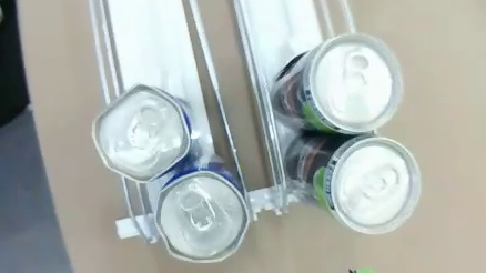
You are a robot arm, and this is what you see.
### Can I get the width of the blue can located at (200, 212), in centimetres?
4.8 cm.

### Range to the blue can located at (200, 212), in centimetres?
21.3 cm.

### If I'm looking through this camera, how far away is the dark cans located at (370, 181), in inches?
8.3 in.

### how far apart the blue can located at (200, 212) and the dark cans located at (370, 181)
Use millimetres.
95 mm.

